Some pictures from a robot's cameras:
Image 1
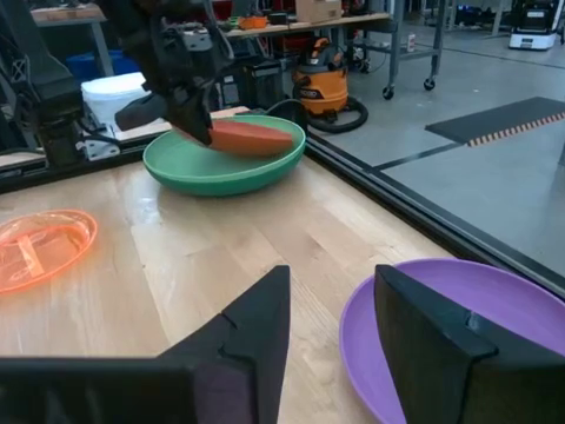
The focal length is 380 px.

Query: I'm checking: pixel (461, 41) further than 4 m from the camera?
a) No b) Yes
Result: b
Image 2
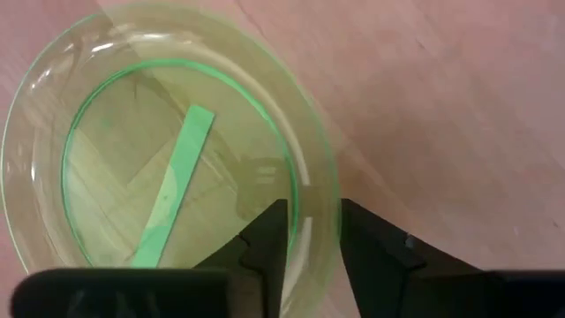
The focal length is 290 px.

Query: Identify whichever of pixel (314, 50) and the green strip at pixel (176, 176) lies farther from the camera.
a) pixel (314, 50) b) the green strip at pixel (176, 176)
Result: b
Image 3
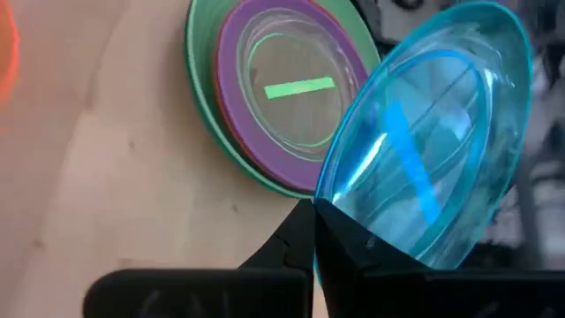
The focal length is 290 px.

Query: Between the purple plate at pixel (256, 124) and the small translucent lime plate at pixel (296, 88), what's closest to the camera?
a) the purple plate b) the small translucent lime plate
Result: a
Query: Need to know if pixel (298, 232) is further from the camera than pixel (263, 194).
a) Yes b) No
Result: b
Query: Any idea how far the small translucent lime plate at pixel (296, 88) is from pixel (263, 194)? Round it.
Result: 0.1 m
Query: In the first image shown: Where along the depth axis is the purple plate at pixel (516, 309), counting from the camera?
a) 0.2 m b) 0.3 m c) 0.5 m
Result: b
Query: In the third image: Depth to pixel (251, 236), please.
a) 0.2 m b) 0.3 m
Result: b
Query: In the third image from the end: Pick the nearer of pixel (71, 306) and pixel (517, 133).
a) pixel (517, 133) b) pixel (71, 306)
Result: b
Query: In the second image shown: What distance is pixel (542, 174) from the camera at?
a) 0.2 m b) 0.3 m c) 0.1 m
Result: c
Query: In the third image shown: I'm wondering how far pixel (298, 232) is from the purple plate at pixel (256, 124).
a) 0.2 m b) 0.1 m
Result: a
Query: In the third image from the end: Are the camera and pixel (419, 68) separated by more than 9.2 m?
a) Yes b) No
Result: b
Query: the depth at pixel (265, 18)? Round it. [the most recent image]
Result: 0.3 m
